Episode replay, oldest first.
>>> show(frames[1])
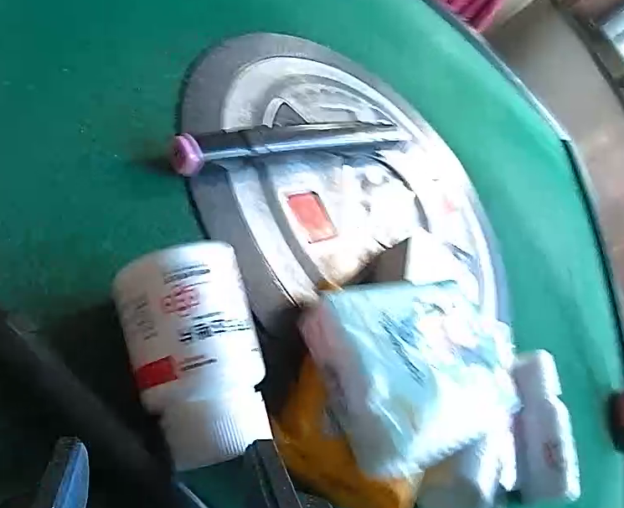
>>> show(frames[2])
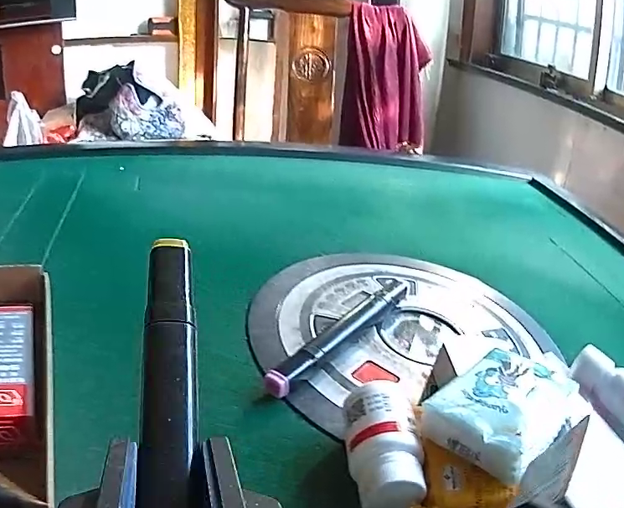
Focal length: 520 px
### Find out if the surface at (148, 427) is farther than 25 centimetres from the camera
No

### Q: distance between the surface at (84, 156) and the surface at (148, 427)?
Approximately 57.4 centimetres

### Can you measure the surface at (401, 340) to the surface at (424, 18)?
Approximately 189.7 centimetres

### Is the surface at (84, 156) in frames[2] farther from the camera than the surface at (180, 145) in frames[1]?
Yes

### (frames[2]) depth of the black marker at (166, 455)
Approximately 10.4 centimetres

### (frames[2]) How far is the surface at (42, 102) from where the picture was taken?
Approximately 195.8 centimetres

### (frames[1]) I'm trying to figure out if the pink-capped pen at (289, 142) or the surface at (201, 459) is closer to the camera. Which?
The surface at (201, 459)

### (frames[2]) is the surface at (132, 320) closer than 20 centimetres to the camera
No

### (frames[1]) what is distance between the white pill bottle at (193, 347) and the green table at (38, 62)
Approximately 12.9 centimetres

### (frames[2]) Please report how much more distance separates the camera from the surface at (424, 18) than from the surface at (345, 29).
Approximately 61.4 centimetres

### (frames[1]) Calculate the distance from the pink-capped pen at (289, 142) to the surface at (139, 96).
Approximately 6.3 centimetres

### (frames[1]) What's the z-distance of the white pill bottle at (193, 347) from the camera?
Approximately 12.0 centimetres

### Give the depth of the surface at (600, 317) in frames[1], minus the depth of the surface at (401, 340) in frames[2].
14.5 centimetres

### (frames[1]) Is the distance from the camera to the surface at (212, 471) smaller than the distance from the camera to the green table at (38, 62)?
Yes

